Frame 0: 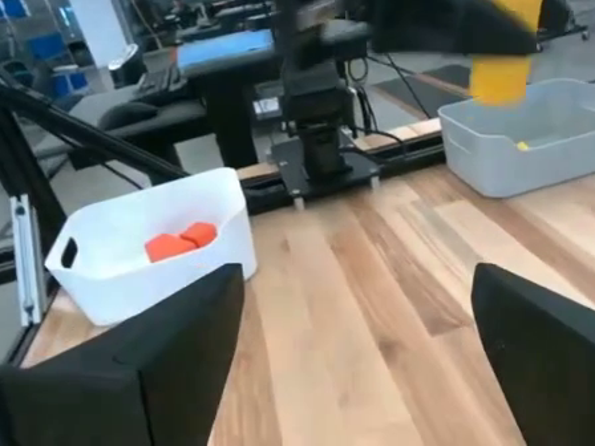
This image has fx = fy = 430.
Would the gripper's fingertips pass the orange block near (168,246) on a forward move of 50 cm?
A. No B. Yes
B. Yes
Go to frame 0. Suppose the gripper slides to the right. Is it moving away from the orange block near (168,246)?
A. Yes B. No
A. Yes
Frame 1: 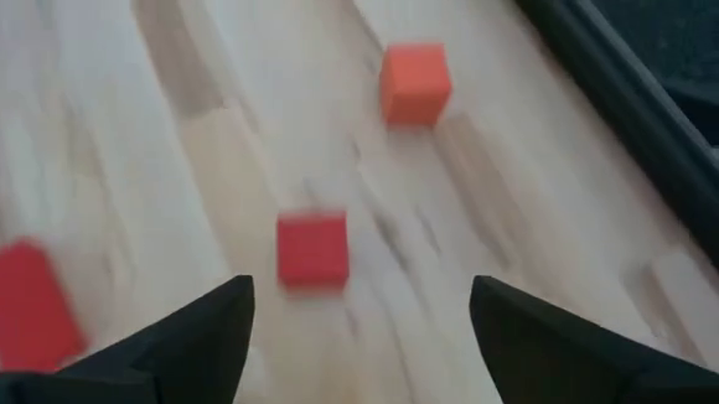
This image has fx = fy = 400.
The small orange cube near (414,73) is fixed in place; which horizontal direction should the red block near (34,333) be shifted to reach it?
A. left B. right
B. right
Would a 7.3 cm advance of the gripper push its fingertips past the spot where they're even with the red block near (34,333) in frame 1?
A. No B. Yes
B. Yes
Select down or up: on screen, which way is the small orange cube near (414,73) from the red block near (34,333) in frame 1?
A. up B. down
A. up
